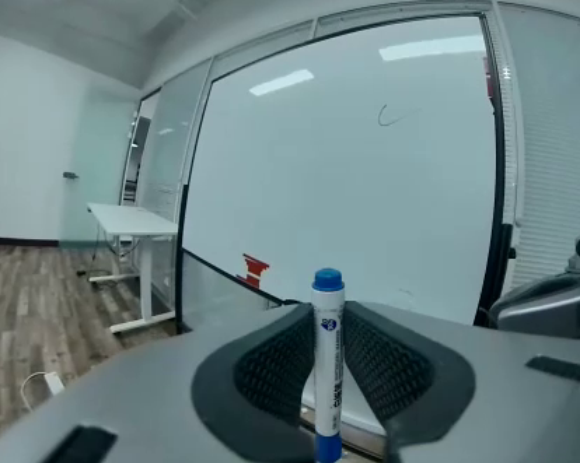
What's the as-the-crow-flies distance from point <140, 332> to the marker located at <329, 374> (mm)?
I'd say 1843mm.
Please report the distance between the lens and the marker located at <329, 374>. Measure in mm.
Estimated at 114mm.
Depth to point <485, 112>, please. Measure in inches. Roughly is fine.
12in, roughly.
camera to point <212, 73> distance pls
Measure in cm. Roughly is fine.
159cm.
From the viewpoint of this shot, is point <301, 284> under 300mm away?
no
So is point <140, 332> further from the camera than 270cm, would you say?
no
